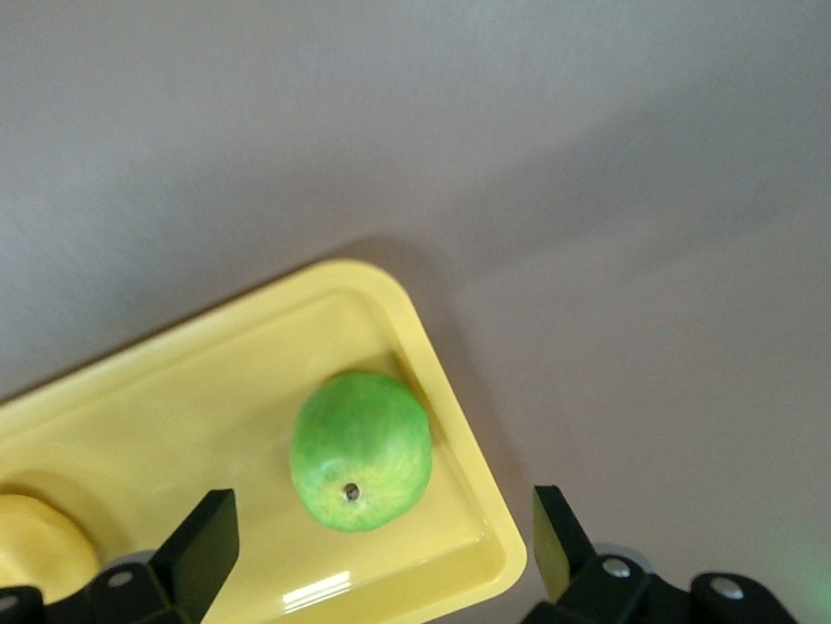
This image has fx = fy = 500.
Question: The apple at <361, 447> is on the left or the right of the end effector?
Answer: Easy: left.

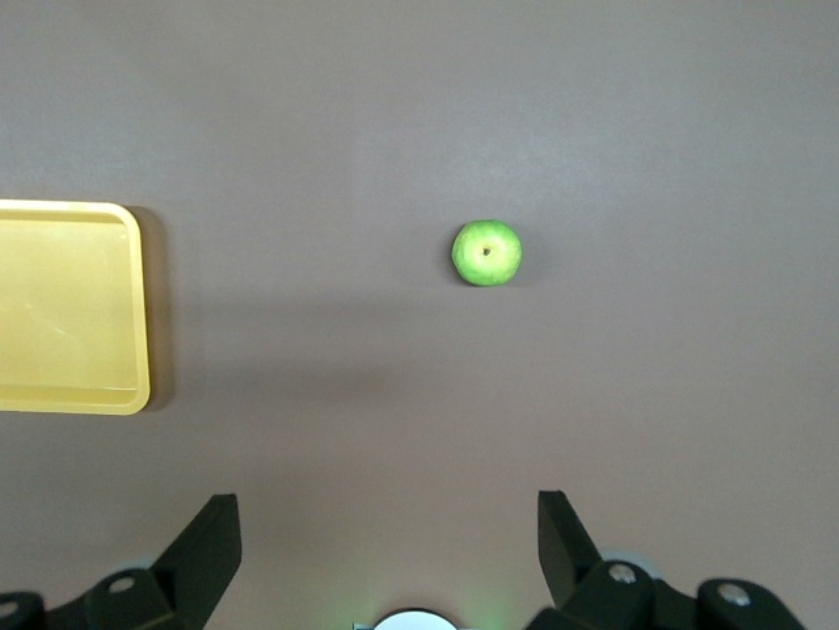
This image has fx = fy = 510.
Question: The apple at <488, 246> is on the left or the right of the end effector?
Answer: Easy: right.

